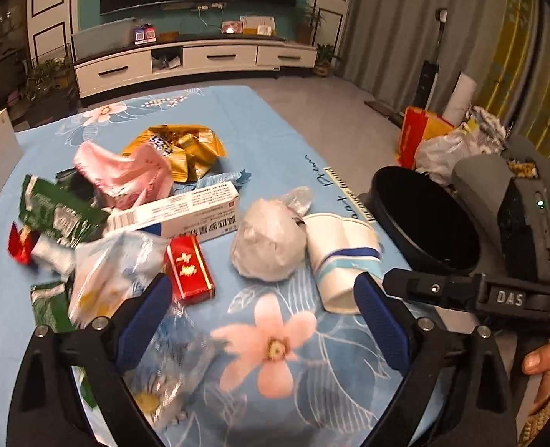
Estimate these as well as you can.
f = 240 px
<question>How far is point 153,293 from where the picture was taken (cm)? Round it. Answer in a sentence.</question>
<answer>Point 153,293 has a depth from the camera of 9 centimeters.</answer>
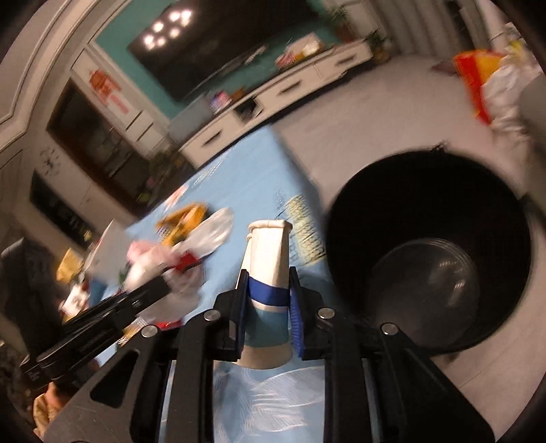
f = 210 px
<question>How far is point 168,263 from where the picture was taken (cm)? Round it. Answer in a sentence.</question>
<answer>Point 168,263 has a depth from the camera of 17 centimeters.</answer>
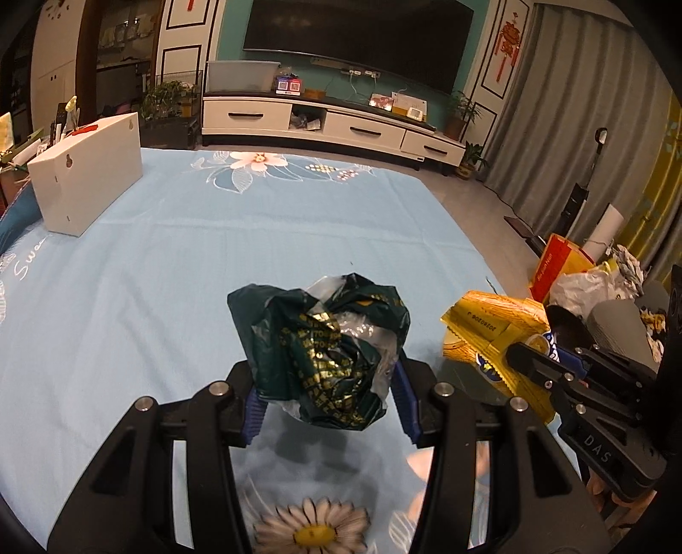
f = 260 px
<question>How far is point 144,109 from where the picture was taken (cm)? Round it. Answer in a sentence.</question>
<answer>Point 144,109 has a depth from the camera of 132 centimeters.</answer>
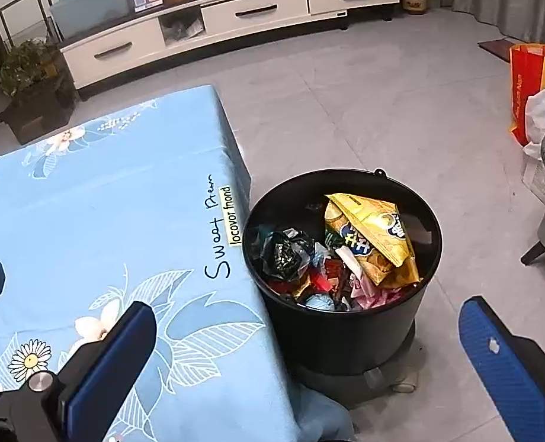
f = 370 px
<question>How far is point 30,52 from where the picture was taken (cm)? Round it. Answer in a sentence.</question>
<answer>Point 30,52 has a depth from the camera of 179 centimeters.</answer>
